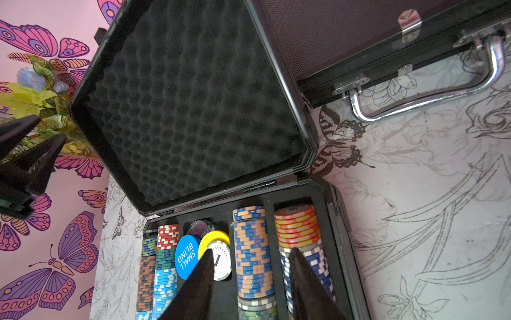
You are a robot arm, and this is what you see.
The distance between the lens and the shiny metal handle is 15.4 centimetres.
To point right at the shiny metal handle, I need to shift 16.3 centimetres right and 6.3 centimetres up.
